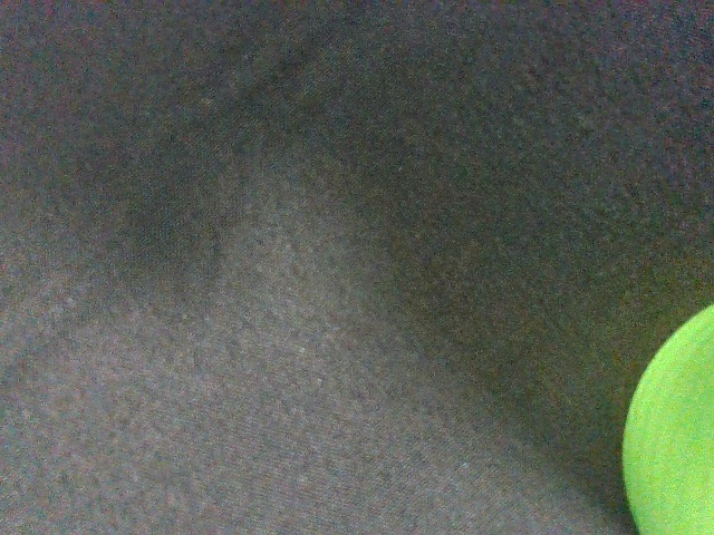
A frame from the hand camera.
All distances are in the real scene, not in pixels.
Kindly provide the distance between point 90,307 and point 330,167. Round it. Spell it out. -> Five centimetres.
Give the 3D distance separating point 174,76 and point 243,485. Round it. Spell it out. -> Seven centimetres.
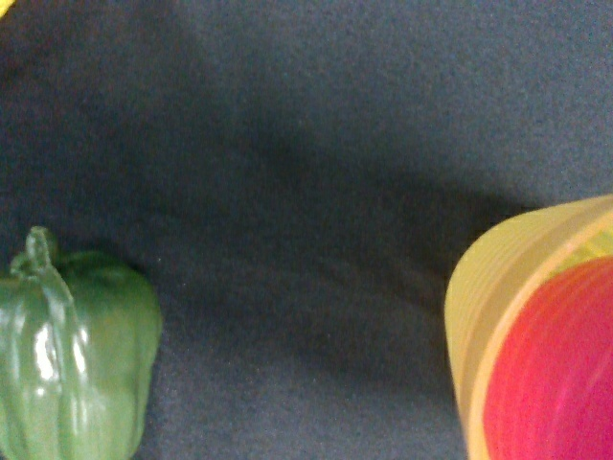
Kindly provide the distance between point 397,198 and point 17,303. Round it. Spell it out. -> Ten centimetres.
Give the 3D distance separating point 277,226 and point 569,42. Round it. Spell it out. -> Ten centimetres.
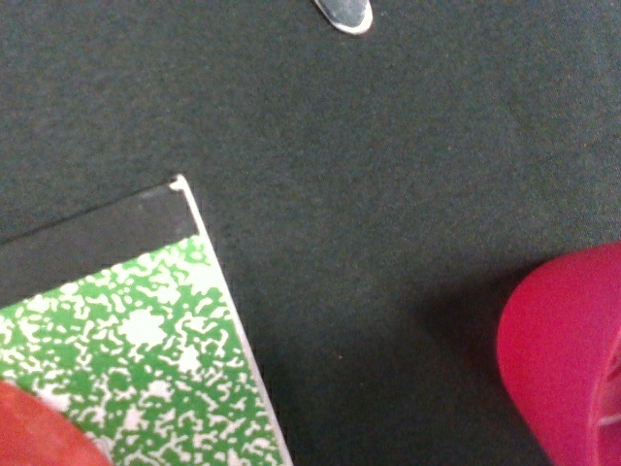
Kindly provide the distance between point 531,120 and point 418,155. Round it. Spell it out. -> Four centimetres.
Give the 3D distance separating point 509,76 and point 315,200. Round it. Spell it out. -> Seven centimetres.
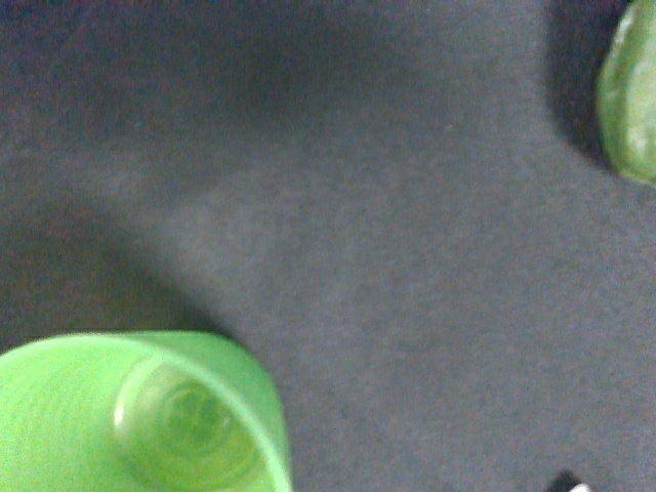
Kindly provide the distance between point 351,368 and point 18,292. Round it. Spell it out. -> Eleven centimetres.
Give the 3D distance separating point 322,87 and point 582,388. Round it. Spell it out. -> Thirteen centimetres.
